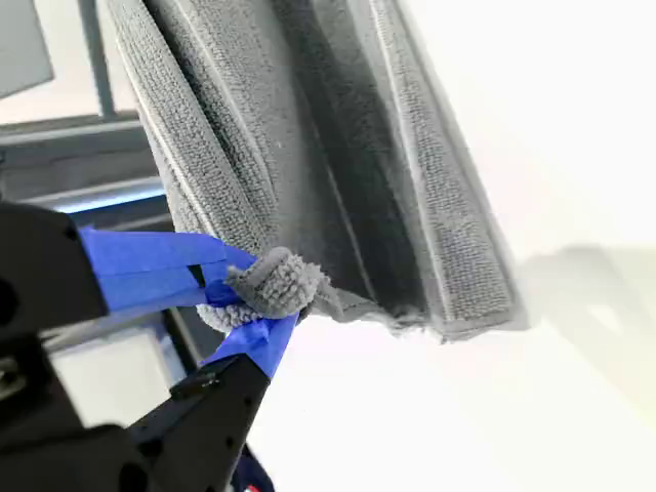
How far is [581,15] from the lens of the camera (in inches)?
5.30
